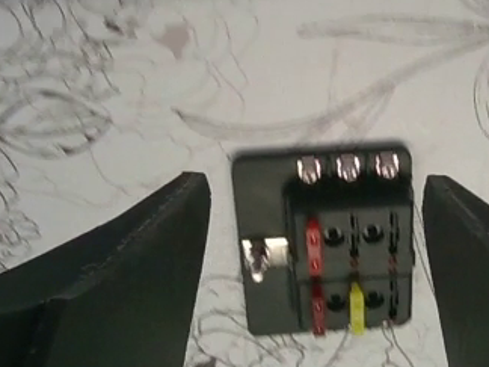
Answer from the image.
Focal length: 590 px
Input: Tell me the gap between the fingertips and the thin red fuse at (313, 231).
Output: 71 mm
